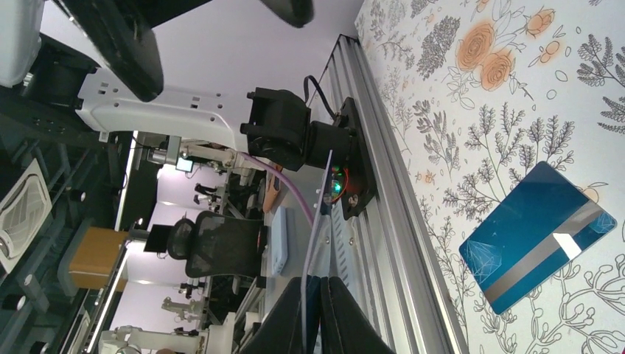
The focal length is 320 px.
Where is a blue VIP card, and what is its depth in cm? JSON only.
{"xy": [547, 223], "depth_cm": 17.9}
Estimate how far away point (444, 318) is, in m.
0.236
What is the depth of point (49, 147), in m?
3.951
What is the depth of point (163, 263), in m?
3.367
